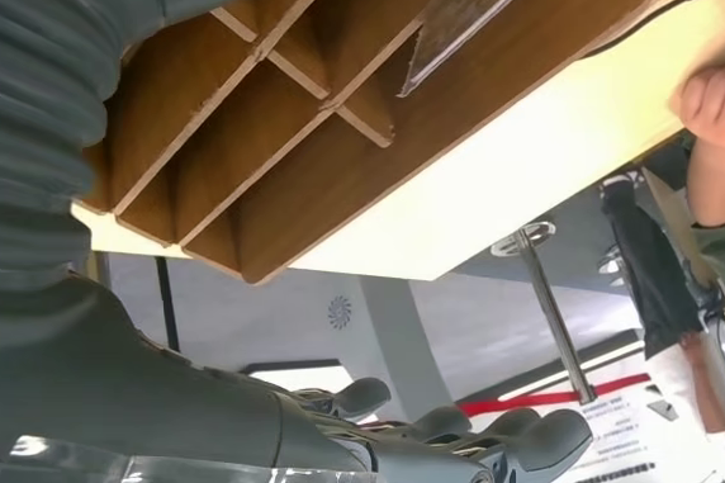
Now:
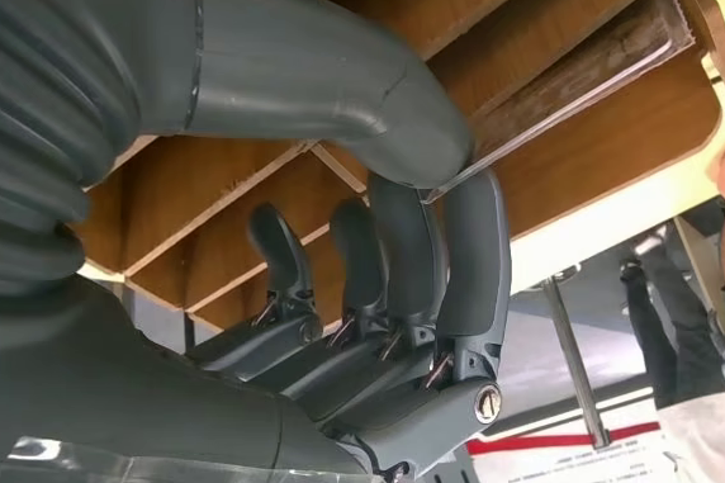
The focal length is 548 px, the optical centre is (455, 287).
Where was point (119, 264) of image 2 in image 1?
[108, 201]
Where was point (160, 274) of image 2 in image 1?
[148, 207]
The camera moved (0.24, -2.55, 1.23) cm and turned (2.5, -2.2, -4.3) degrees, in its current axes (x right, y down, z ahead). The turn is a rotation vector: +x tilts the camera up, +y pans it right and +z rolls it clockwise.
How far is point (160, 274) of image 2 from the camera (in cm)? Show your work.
Match in image 1: (148, 207)
Lens distortion: small
Corrected for the turn = (148, 207) rotated by (-2.5, 2.2, 4.3) degrees = (183, 211)
Parallax in y = 211 - 274 = -63 px
Pixels from centre = 211 - 287 = -76 px
Depth = (focal length × move down - pixels from centre × move ahead) / parallax = (548 × (-2.55) - (-76) × 1.23) / (-63) = (-1397.4 - (-93.48)) / (-63) = -1303.92 / (-63) = 20.7 cm
